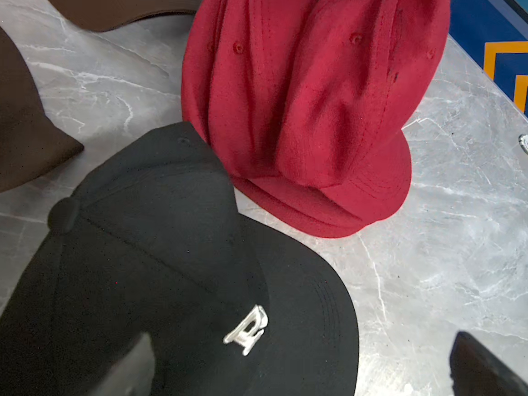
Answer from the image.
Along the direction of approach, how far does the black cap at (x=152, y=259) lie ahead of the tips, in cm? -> 4.9 cm
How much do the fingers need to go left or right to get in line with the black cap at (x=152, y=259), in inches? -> left by 2.8 in
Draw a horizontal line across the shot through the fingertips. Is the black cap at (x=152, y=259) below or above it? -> above
